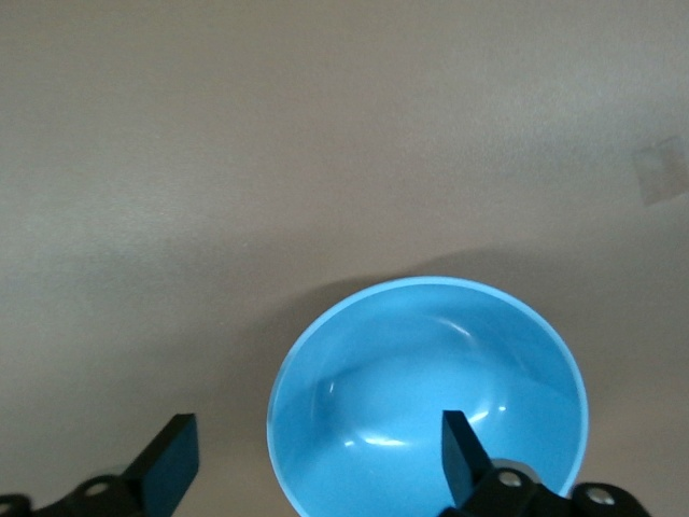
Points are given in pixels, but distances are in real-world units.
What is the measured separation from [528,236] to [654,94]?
3.49 inches

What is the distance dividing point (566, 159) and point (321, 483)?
0.645 ft

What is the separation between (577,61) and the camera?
19.8 cm

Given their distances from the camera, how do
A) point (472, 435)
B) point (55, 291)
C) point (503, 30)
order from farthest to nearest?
point (55, 291) > point (503, 30) > point (472, 435)

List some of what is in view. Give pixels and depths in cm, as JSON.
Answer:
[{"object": "bowl", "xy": [425, 392], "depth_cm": 22.0}]

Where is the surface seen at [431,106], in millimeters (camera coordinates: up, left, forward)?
(76, -41, 203)

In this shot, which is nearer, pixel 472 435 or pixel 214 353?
pixel 472 435

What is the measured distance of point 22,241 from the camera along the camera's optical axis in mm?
217

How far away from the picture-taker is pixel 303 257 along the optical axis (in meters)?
0.216

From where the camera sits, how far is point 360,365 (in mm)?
215

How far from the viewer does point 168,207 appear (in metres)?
0.213

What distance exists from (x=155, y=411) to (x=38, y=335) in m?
0.076

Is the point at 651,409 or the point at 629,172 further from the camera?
the point at 651,409

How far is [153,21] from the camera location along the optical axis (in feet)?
0.652

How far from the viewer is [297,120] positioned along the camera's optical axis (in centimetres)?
20.5

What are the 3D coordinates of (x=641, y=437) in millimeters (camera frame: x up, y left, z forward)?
(-96, -162, 228)

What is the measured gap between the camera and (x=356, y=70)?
0.658 ft

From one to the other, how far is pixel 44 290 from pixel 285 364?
149 millimetres
